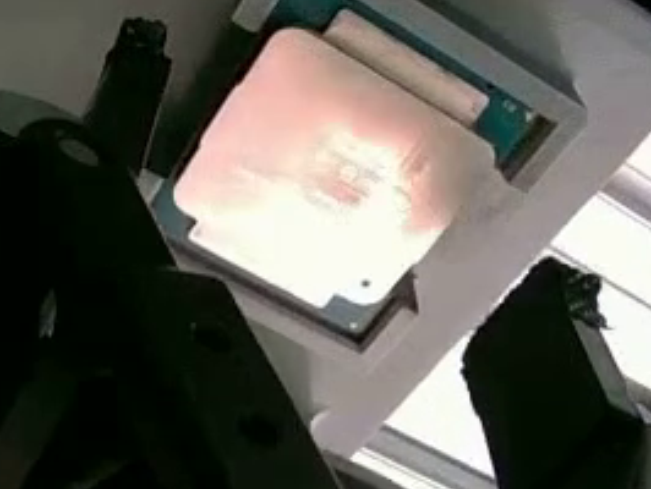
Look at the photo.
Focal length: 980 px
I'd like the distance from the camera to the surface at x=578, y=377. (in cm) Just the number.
13.0
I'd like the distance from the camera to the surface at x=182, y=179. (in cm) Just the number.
16.1
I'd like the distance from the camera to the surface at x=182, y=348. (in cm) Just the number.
8.3
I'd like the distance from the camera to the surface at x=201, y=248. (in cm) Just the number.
17.1
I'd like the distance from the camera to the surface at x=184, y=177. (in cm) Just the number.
16.1
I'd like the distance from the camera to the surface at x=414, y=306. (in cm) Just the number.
18.0
